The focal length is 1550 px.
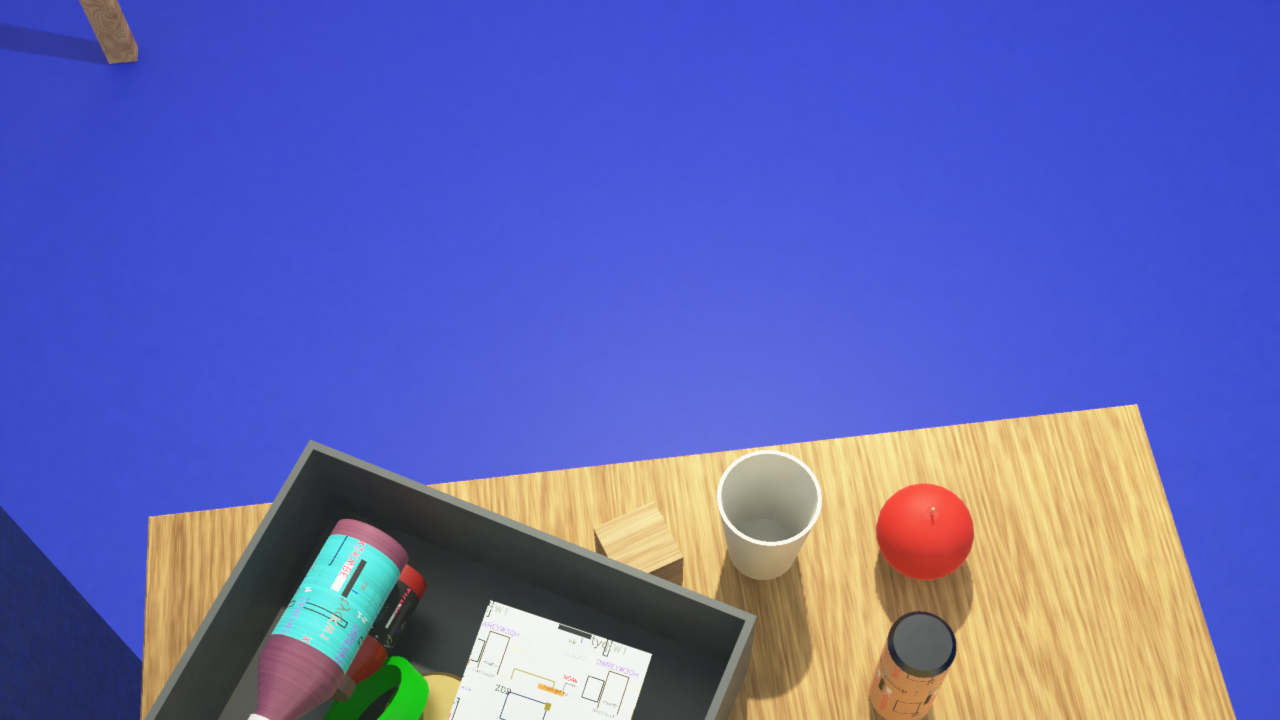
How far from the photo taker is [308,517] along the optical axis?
133.4cm

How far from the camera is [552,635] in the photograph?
47.58 inches

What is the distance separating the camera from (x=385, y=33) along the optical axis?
2.778 metres

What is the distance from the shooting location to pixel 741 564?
4.380 ft

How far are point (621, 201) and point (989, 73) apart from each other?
0.696 m

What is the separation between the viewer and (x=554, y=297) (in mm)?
2498

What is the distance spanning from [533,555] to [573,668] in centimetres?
12.2

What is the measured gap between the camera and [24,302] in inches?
98.72

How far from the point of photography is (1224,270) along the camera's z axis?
8.217 feet

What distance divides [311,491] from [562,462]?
1.045 meters

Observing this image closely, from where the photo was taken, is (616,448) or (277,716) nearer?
(277,716)

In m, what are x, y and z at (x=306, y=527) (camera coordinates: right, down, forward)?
(-0.288, 0.145, 1.338)

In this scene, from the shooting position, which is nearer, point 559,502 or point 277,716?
point 277,716

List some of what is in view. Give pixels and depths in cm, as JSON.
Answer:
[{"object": "can", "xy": [912, 666], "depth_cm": 117.8}]

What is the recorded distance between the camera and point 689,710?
4.256ft

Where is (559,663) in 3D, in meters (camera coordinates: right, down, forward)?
(-0.063, 0.236, 1.203)

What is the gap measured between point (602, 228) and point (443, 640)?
4.327 ft

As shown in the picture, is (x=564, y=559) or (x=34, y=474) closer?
(x=564, y=559)
